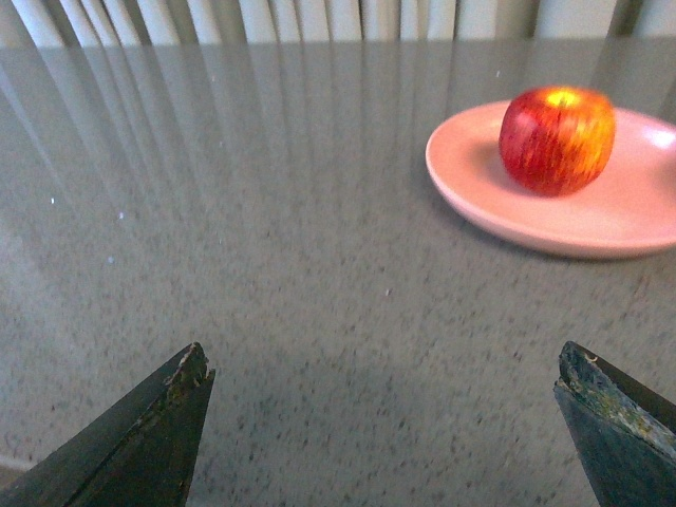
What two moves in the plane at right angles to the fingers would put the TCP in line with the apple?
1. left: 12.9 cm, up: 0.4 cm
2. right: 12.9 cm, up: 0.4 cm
2
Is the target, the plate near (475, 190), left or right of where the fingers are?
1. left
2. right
2
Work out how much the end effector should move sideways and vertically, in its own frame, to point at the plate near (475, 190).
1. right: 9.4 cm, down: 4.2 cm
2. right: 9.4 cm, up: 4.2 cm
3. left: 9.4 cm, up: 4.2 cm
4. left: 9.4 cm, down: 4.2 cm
1
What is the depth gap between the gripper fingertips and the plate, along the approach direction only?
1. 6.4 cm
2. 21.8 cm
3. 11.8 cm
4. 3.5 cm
2
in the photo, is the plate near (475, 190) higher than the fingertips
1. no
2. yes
2
